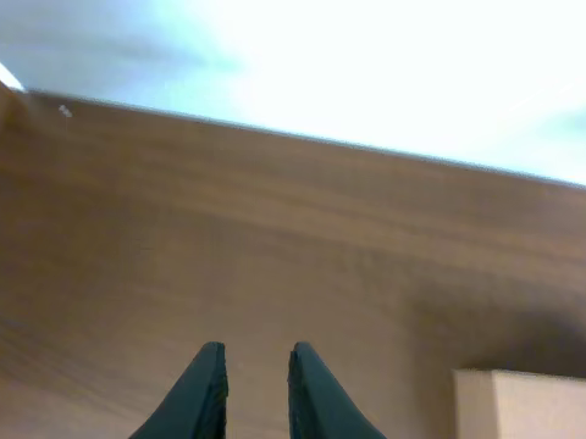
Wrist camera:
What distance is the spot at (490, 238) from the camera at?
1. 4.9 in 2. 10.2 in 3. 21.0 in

3.

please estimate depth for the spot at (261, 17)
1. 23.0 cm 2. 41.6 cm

2.

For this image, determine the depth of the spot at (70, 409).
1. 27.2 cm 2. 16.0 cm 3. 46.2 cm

3.

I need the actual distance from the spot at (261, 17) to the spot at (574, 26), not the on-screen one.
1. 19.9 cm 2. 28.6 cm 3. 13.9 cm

2.

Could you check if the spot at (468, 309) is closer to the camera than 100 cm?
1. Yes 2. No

1.

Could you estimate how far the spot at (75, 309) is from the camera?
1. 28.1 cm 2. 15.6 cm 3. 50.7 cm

3.

